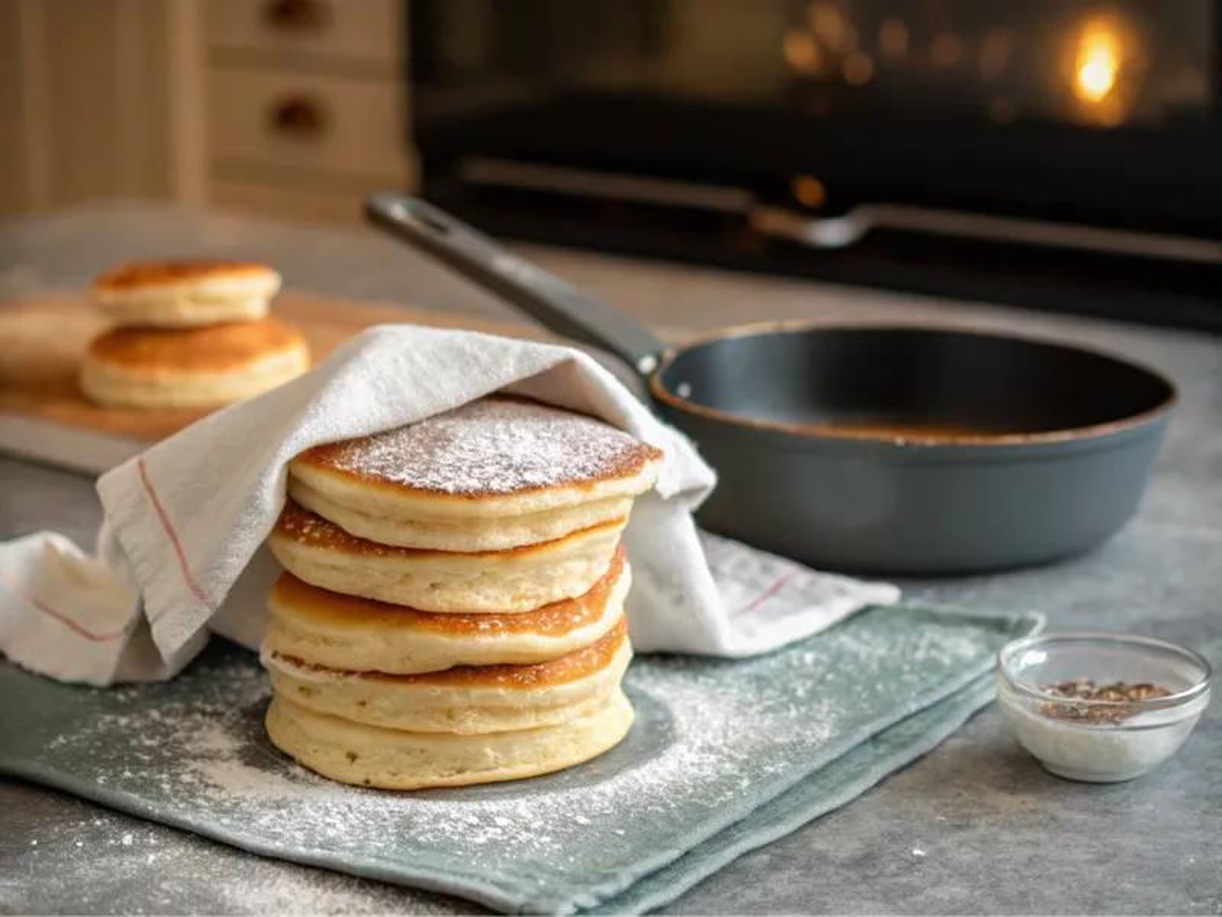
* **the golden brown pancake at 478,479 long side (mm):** 121
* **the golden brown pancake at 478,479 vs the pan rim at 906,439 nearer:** golden brown pancake
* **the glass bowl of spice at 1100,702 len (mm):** 70
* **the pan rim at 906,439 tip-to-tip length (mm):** 203
